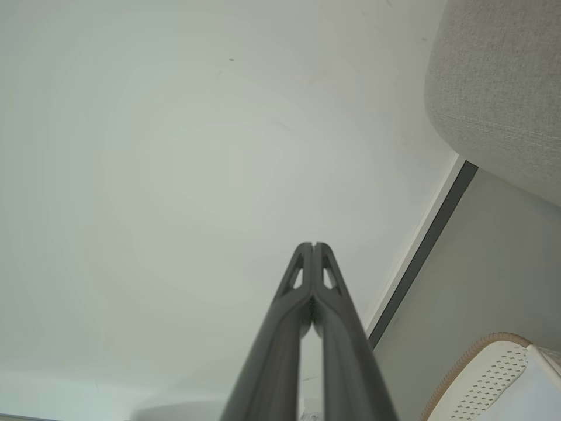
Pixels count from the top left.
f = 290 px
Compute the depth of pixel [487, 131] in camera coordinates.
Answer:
Around 24.4 cm
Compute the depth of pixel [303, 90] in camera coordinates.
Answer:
Around 58.2 cm
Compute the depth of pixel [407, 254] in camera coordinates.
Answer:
Around 73.8 cm
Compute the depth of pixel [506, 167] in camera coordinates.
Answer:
Around 25.1 cm
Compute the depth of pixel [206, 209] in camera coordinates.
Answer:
Around 68.9 cm
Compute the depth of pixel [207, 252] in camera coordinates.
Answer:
Around 73.7 cm
